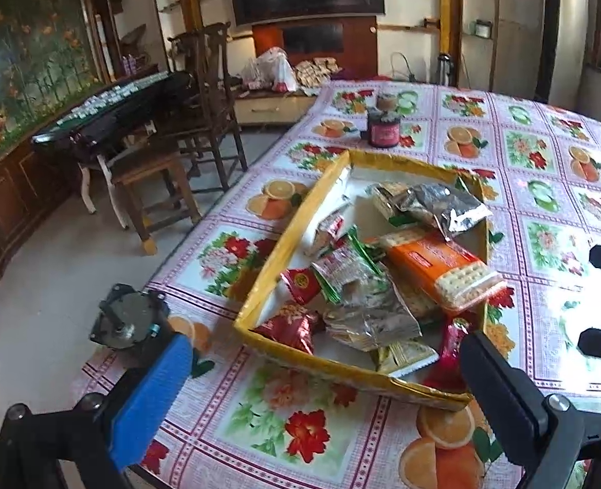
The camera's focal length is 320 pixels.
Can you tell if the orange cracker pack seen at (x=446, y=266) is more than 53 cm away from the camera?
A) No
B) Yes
A
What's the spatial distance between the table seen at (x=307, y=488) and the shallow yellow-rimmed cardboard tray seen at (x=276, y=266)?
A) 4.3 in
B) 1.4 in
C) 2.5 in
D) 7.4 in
D
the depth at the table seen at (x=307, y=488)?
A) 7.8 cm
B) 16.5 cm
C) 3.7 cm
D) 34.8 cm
B
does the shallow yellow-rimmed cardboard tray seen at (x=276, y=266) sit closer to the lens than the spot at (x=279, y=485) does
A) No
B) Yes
A
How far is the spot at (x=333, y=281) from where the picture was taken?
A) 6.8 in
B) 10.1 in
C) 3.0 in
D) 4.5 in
B
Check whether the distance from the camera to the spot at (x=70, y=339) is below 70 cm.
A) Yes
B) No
B
